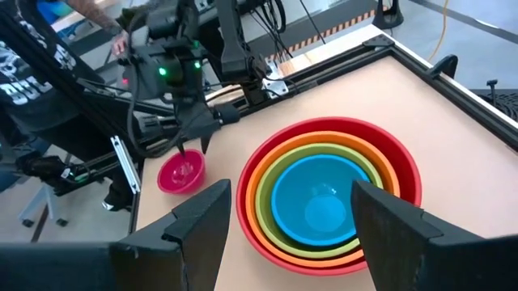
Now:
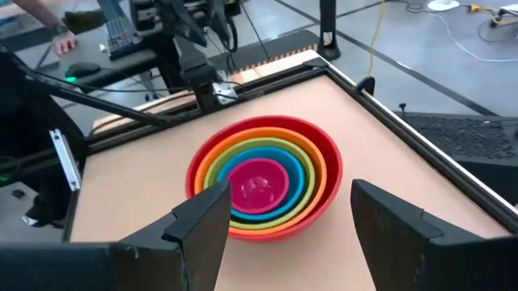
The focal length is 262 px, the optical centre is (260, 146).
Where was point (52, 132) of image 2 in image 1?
[112, 138]
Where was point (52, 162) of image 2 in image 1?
[114, 165]
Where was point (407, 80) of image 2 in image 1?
[494, 43]
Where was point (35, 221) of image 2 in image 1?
[111, 207]
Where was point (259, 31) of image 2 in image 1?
[306, 3]
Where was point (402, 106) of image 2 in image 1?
[492, 83]
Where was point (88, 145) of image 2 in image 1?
[145, 147]
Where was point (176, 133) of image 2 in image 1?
[226, 133]
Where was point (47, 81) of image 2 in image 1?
[102, 91]
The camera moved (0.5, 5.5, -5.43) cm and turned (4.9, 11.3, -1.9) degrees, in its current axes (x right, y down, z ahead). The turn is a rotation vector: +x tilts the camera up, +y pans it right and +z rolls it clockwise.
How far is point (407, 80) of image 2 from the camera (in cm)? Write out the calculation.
Match in image 1: (494, 43)
Lens distortion: small
With the camera's turn undone = (494, 43) rotated by (-4.9, -11.3, 1.9) degrees = (412, 86)
Disparity in y = 86 - 80 = 6 px, too small to triangulate
Estimated depth ≈ 225.0 cm
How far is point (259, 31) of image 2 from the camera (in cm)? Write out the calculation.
Match in image 1: (306, 3)
Lens distortion: small
With the camera's turn undone = (306, 3) rotated by (-4.9, -11.3, 1.9) degrees = (257, 34)
Disparity in y = 34 - 31 = 3 px, too small to triangulate
Estimated depth ≈ 343.5 cm
